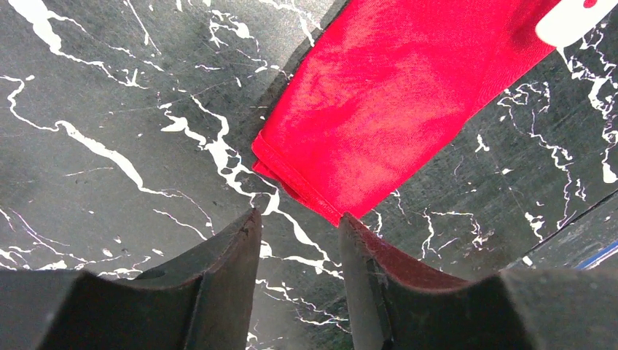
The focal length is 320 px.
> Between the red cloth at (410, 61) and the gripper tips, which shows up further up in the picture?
The red cloth at (410, 61)
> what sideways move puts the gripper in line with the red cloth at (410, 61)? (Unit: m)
Right 0.05 m
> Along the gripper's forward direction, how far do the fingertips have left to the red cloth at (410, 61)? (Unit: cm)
Approx. 5 cm
